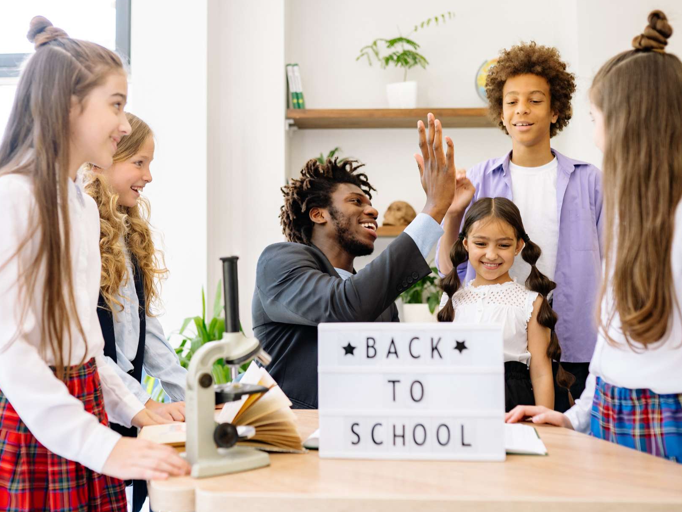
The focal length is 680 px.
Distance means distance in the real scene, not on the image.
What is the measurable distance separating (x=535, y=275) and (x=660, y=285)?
87cm

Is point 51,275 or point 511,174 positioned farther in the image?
point 511,174

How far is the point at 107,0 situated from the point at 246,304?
5.86ft

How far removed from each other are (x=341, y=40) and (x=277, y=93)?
567 millimetres

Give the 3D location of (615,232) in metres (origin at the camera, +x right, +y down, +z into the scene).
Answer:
(0.46, -0.04, 1.16)

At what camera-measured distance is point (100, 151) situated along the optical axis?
1.17 metres

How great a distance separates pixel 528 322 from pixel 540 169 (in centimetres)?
50

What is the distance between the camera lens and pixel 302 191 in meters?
2.16

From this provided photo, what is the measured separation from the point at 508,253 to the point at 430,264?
186cm

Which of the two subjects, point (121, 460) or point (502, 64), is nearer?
point (121, 460)

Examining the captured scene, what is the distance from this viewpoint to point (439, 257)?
2141 millimetres

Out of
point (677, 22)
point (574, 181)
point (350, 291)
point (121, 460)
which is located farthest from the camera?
point (677, 22)

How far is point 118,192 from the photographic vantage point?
5.94ft

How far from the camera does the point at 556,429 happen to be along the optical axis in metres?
1.27

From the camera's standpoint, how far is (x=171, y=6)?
3.41 meters

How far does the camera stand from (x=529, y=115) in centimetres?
204

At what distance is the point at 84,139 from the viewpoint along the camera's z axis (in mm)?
1159

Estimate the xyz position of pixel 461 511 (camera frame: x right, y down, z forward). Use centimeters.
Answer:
(15, 32, 86)

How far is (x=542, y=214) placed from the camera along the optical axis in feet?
6.67

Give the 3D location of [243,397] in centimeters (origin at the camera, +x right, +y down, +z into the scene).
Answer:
(-18, 25, 122)

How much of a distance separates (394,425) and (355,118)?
2760 mm

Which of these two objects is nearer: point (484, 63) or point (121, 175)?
point (121, 175)

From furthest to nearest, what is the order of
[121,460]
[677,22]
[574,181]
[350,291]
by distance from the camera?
[677,22], [574,181], [350,291], [121,460]
